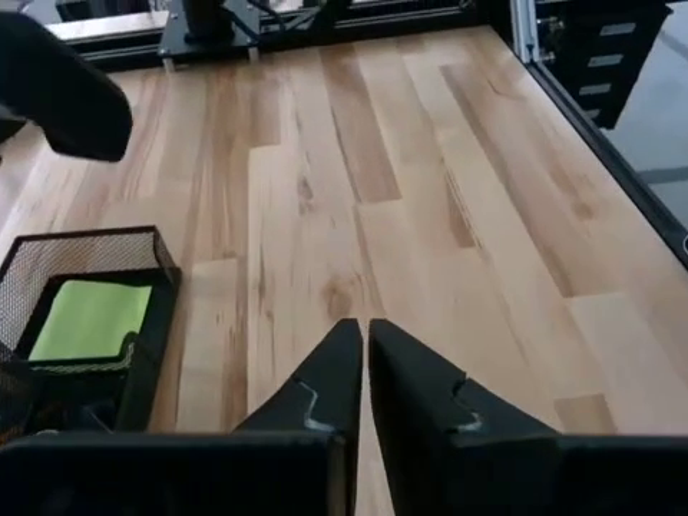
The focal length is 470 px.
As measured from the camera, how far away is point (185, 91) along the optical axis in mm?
546

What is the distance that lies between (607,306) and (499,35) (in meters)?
0.414

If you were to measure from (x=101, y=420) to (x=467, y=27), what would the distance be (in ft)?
1.989

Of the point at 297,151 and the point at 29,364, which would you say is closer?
the point at 29,364

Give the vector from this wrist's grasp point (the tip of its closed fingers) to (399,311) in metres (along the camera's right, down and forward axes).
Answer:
(0.032, 0.018, 0.218)

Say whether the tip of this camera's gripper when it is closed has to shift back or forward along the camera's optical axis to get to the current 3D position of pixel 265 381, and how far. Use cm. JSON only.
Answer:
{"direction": "forward", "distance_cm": 18.8}

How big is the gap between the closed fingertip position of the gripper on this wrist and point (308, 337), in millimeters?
213

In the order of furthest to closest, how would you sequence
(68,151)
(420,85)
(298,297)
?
1. (420,85)
2. (298,297)
3. (68,151)

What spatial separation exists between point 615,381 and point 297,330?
7.99 inches

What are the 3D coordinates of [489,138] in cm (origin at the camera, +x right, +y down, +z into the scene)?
(14.0, -11.5, 45.1)

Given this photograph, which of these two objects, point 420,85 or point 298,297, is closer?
point 298,297

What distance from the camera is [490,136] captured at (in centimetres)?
45.3

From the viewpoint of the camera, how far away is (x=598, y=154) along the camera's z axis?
0.426m

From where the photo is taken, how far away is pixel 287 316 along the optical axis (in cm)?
33.0

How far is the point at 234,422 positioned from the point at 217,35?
1.628ft

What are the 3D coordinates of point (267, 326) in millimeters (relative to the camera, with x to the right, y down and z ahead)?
(-54, 48, 326)

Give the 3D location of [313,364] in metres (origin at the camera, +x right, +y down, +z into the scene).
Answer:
(-0.005, 0.018, 0.079)

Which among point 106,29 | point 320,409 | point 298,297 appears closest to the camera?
point 320,409

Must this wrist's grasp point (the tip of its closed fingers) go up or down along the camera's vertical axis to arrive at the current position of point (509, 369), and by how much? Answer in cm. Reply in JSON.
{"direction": "down", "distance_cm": 5.0}

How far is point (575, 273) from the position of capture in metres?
0.341

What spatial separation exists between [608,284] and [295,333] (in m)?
0.223

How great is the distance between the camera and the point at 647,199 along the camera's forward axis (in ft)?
1.254

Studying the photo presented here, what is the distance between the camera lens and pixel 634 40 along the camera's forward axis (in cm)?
63.5

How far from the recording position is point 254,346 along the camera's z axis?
316 mm

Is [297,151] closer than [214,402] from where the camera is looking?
No

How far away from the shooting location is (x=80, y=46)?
612 millimetres

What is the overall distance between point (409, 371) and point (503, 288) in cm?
27.8
